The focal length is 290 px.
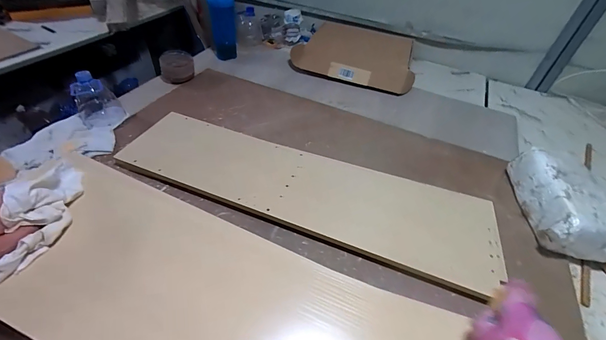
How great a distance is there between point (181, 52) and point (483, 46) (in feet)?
3.804

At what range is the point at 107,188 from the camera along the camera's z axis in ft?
1.512

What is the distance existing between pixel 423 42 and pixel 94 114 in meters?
1.202

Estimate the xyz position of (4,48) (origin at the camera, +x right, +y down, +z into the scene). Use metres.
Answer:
(-1.226, -0.501, 1.206)

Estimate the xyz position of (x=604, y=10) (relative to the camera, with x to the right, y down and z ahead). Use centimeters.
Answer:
(96.3, -51.0, 93.7)

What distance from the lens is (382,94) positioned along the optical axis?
3.325 feet

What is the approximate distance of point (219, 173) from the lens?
2.101ft

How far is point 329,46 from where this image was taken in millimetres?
1064

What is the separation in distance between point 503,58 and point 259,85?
0.960 metres

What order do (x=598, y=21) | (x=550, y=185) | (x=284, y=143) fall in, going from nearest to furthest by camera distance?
(x=550, y=185)
(x=284, y=143)
(x=598, y=21)

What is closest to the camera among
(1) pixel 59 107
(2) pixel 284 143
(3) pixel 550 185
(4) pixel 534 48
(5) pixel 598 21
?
(3) pixel 550 185

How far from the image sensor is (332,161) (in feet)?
2.357

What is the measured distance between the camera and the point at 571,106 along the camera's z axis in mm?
1054

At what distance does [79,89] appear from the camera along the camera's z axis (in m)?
0.764

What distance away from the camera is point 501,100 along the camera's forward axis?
3.489 feet

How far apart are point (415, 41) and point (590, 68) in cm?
59.1

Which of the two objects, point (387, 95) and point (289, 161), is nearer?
point (289, 161)

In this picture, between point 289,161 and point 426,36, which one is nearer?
point 289,161

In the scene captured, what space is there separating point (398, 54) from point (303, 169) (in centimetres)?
61.2

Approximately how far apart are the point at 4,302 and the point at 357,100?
0.936m

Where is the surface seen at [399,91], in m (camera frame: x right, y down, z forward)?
(0.331, -0.270, 1.007)

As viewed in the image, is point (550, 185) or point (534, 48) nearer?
point (550, 185)

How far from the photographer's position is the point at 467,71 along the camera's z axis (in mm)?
1211
